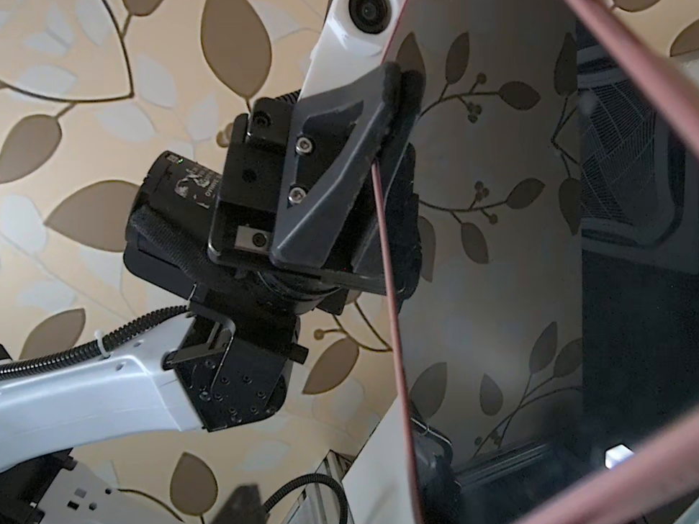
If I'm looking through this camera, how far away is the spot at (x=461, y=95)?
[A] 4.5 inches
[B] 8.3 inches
[A]
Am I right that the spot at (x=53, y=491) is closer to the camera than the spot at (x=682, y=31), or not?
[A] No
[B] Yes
[B]
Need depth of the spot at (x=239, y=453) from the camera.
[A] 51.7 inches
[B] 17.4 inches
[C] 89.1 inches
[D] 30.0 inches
[D]
